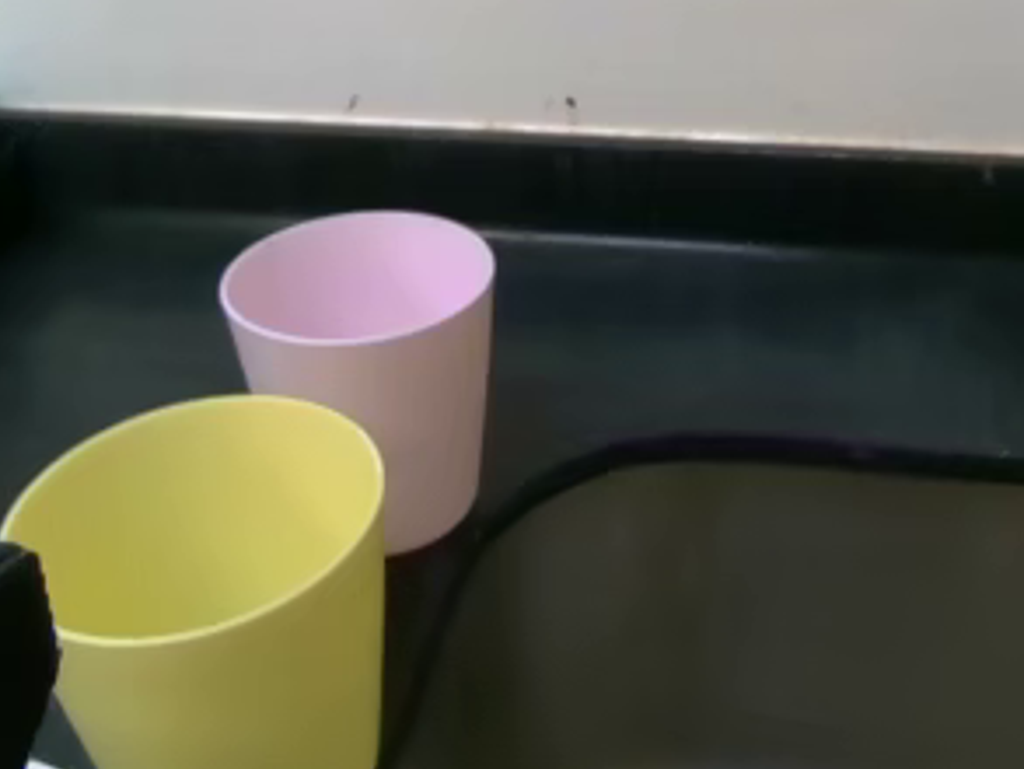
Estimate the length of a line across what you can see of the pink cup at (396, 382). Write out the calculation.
Actual size ≈ 6.4 cm
Edges: (249, 382), (484, 382)
Apparent size = 484 − 249 = 235 px
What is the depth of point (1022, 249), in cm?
48.8
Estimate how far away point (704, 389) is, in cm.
40.8
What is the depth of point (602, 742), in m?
0.312
